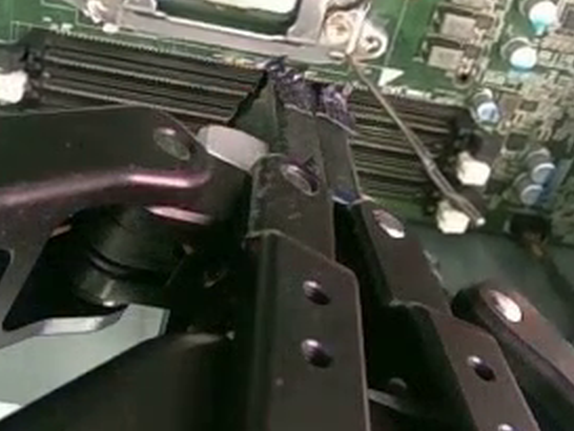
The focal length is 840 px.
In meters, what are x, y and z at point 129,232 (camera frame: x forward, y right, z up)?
(0.105, -0.020, -0.002)

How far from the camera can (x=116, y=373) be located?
79 mm

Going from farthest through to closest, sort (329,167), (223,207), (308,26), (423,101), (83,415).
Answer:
(423,101), (308,26), (329,167), (223,207), (83,415)

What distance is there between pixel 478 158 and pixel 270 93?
12.7 centimetres

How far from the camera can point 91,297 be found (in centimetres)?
10.6

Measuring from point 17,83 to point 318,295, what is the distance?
17.5 cm

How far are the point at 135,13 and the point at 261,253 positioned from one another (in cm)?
16.6

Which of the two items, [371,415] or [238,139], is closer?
[371,415]

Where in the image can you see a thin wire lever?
(425,160)

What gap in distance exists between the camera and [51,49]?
9.80 inches

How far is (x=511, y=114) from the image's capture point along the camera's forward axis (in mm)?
274

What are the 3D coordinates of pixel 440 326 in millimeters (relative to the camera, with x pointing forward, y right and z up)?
(100, 18, -13)

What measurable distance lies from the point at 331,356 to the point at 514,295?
0.049m

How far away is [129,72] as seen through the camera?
0.840 ft

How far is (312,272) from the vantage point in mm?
97

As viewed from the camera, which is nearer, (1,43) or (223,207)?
(223,207)

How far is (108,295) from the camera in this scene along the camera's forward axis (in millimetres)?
106

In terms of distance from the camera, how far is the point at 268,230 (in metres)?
0.105
